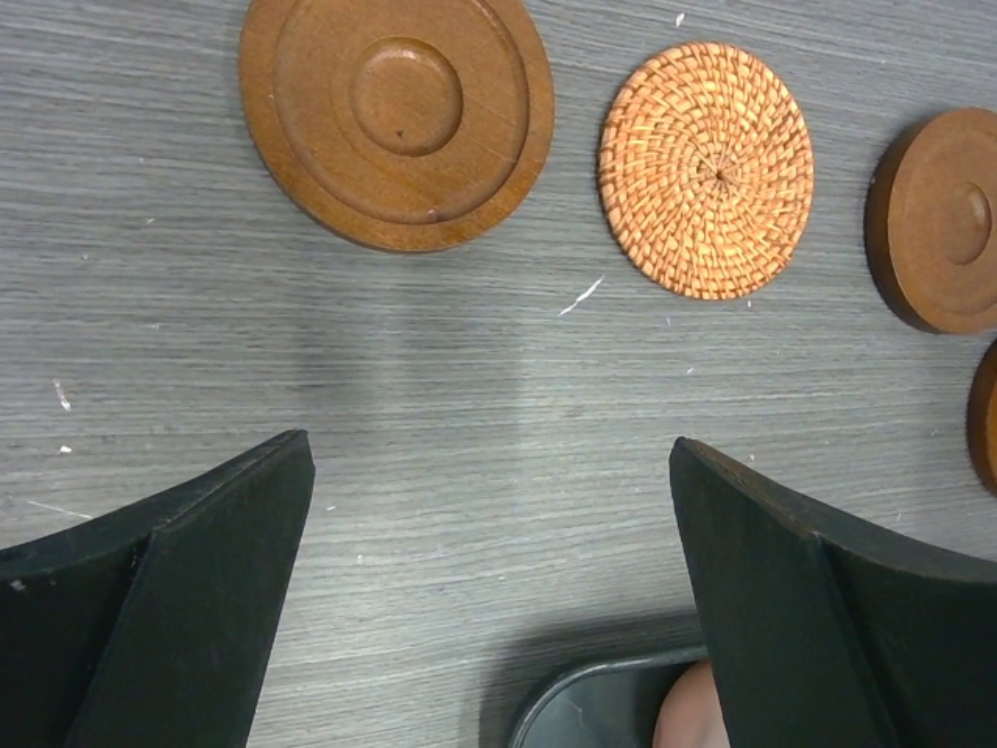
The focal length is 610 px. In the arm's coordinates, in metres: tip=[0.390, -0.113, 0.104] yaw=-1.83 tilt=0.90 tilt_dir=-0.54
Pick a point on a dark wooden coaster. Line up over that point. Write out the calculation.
Dark wooden coaster: pixel (932, 194)
Where the gripper would land: (417, 413)
Offset right in the image ≈ 0.246 m
Offset up in the image ≈ 0.101 m
Image right, in the arm's axes = (cos(yaw), sin(yaw)) = (cos(-1.83), sin(-1.83)) = (-0.256, -0.967)
Image up, in the arm's axes = (-sin(yaw), cos(yaw)) = (0.967, -0.256)
Move = offset right · image right + offset up · image up = 0.246 · (-0.256, -0.967) + 0.101 · (0.967, -0.256) = (0.035, -0.264) m
New position = tip + move = (0.390, -0.113) + (0.035, -0.264) = (0.425, -0.377) m
Distance to move = √(0.035² + (-0.264)²) = 0.266 m
Lined up before the move (within 0.02 m)? 0.266 ≥ 0.02, so no
